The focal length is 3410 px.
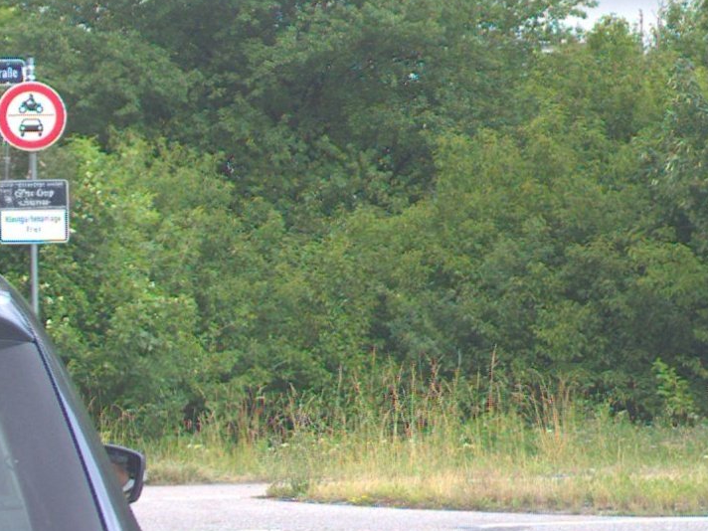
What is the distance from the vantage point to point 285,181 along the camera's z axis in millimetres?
36042

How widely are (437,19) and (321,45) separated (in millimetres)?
1259

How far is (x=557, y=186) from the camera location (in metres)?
33.3

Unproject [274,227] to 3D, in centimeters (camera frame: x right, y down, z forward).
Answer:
(-75, -36, 3254)

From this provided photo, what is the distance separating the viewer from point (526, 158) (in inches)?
1324

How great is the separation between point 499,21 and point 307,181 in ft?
13.9

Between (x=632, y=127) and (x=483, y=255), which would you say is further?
(x=632, y=127)

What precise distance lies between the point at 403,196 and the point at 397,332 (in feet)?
6.38

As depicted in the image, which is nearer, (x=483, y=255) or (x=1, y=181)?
(x=483, y=255)

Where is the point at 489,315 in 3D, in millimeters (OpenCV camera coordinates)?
(1288, 472, 32436)

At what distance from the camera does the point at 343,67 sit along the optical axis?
36274mm

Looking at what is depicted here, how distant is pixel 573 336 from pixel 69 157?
5285 mm

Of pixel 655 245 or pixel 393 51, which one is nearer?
pixel 655 245

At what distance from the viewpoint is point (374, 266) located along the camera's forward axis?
33.2 metres

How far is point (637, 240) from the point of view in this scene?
32.3 metres

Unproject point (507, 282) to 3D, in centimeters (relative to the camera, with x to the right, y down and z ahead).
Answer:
(150, 17, 3326)

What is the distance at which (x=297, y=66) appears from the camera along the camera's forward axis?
34999mm

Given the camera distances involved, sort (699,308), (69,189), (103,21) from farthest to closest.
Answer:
(103,21) → (699,308) → (69,189)

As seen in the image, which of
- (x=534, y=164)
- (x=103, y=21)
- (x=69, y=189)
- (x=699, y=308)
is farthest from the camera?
(x=103, y=21)

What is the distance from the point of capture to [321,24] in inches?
1459

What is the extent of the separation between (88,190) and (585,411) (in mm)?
4825

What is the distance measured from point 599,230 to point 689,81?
4213 millimetres

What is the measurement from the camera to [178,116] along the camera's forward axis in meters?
36.7
